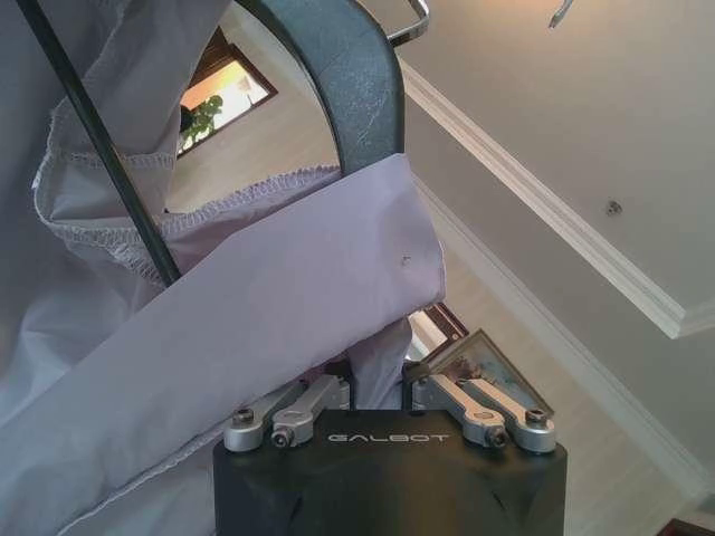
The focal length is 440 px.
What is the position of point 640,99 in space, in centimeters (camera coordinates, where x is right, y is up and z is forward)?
(121.9, 72.5, 182.7)

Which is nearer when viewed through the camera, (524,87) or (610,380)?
(524,87)

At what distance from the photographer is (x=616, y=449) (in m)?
3.162

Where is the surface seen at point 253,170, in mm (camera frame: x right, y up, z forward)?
(-973, 992, 4287)

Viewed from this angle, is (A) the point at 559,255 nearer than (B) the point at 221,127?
Yes

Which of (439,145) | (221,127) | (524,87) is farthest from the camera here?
(221,127)

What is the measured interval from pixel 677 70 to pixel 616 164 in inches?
22.78

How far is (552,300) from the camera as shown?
132.24 inches

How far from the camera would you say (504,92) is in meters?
2.490

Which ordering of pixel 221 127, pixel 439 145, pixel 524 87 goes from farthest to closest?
1. pixel 221 127
2. pixel 439 145
3. pixel 524 87

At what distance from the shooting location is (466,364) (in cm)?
345.7

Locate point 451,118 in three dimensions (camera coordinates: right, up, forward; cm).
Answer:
(69.2, 105.8, 302.3)

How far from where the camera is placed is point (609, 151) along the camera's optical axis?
7.022 ft

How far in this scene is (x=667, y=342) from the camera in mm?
2511

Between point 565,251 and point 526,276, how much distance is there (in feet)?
2.314

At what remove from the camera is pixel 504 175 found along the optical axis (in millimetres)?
2861

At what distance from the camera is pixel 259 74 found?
4.672 metres

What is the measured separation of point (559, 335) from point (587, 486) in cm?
109.7

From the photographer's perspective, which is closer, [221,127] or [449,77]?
[449,77]

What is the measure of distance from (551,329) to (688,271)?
1.379 metres

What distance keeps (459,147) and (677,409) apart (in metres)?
2.272

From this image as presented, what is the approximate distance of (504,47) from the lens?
2277mm

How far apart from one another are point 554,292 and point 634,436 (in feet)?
3.947
